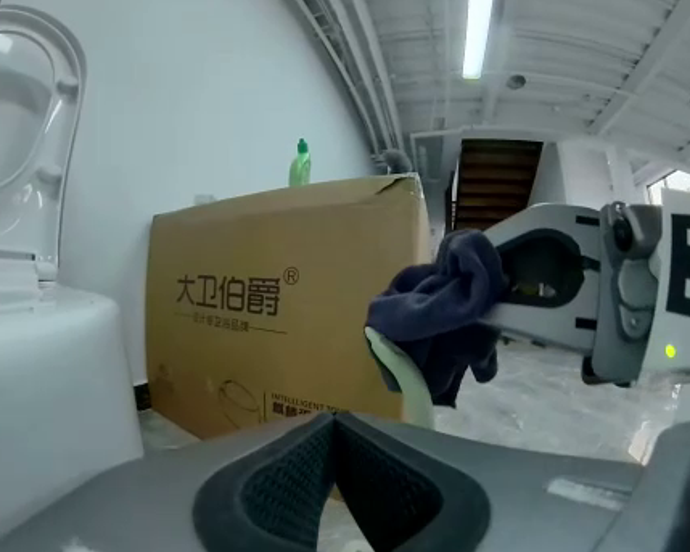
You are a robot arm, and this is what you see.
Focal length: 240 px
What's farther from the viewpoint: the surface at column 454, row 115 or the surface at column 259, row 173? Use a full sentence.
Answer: Seen from the camera, of the surface at column 454, row 115 and the surface at column 259, row 173 the further one is the surface at column 454, row 115.
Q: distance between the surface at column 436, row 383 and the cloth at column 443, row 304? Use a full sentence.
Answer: The real-world distance between the surface at column 436, row 383 and the cloth at column 443, row 304 is approximately 7.5 centimeters.
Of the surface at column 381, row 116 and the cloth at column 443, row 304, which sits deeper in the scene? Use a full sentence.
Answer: Between the surface at column 381, row 116 and the cloth at column 443, row 304, the greater distance from the camera belongs to the surface at column 381, row 116.
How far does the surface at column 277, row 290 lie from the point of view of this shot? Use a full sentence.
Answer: The camera is separated from the surface at column 277, row 290 by 45.9 centimeters.
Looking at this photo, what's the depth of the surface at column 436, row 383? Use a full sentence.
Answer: The camera is separated from the surface at column 436, row 383 by 17.7 centimeters.
